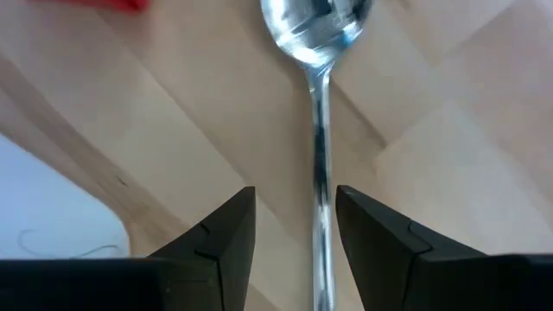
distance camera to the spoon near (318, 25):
108 mm.
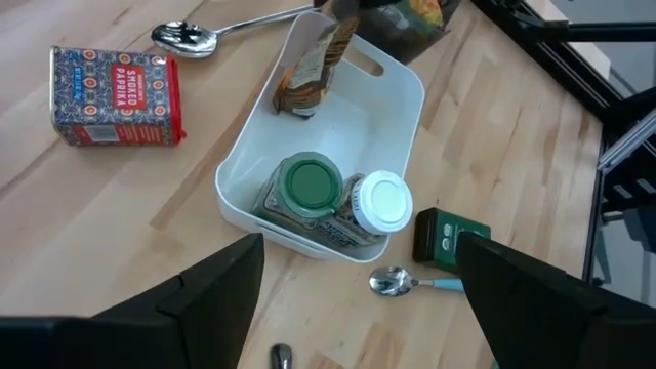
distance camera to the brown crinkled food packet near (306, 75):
298 mm.
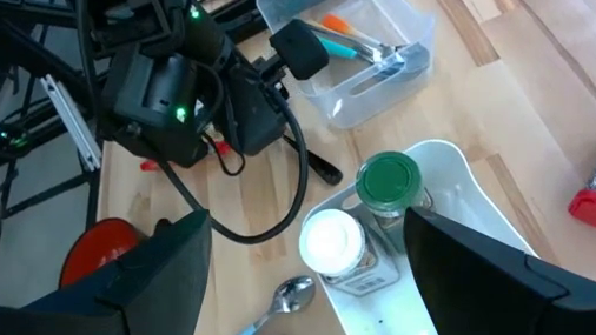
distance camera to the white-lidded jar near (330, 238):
261 mm.
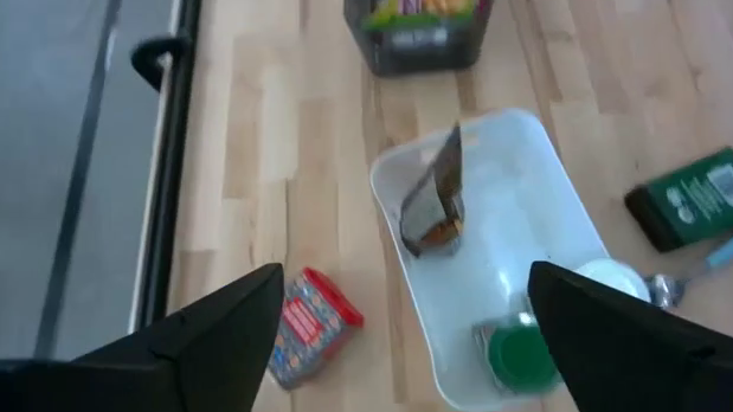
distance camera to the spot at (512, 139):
325 mm.
